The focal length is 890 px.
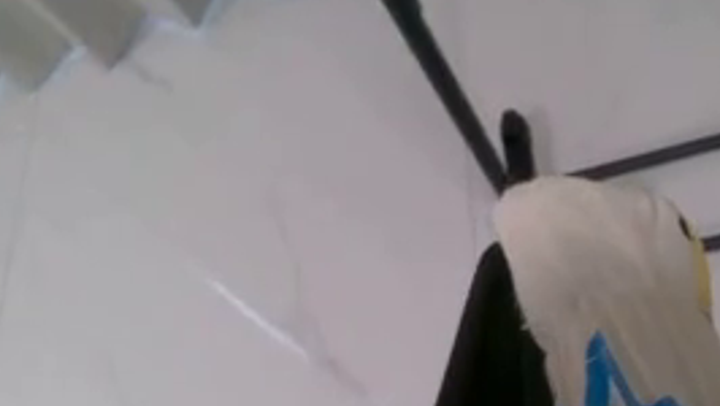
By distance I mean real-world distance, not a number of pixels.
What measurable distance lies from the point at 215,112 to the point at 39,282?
0.390m

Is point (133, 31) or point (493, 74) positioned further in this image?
point (133, 31)

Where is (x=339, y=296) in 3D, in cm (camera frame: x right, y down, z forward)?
(-2.4, 13.3, 123.7)

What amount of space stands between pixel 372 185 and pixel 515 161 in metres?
0.230

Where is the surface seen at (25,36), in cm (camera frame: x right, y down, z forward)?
(-57.5, -28.6, 164.6)

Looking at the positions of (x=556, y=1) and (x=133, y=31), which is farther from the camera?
(x=133, y=31)

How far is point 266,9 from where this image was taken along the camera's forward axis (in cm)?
158.4

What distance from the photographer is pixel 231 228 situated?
1.371 meters

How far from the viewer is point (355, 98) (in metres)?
1.408

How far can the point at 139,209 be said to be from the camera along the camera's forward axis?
1459 mm

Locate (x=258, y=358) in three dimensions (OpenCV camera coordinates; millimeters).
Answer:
(-137, 219, 1238)

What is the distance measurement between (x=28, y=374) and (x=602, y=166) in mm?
904

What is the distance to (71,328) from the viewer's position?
54.67 inches

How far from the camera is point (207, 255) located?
1.362m

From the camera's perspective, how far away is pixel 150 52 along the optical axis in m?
1.636

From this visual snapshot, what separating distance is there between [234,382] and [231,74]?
55.6 centimetres

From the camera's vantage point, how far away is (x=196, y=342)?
4.235ft

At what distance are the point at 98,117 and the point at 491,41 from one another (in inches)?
27.54

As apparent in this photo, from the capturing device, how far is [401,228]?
4.115 feet

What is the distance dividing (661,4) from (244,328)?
2.508ft
